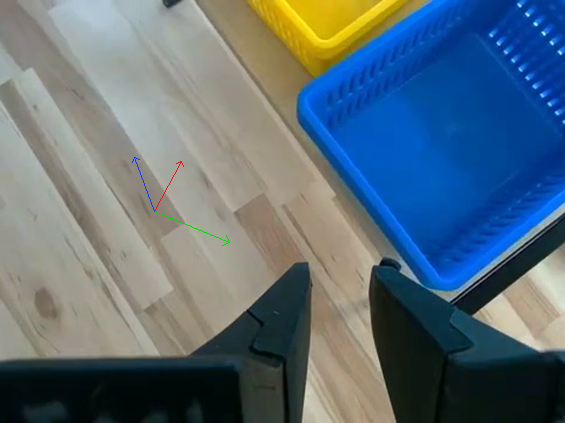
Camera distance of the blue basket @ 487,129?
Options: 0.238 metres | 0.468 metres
0.238 metres
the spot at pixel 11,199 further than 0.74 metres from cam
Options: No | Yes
No
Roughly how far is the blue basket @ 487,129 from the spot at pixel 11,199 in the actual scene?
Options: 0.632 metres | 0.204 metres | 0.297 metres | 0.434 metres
0.434 metres
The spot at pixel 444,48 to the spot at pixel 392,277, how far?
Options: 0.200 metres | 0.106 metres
0.200 metres
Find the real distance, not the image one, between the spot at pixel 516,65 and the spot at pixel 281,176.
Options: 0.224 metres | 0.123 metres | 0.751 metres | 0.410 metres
0.224 metres
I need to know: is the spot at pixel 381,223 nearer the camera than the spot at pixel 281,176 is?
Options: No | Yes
Yes
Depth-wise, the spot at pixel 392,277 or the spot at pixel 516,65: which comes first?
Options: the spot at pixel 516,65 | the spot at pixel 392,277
the spot at pixel 392,277
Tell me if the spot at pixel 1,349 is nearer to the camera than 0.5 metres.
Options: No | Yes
Yes
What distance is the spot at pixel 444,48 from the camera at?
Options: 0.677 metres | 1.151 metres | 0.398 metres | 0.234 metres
0.234 metres
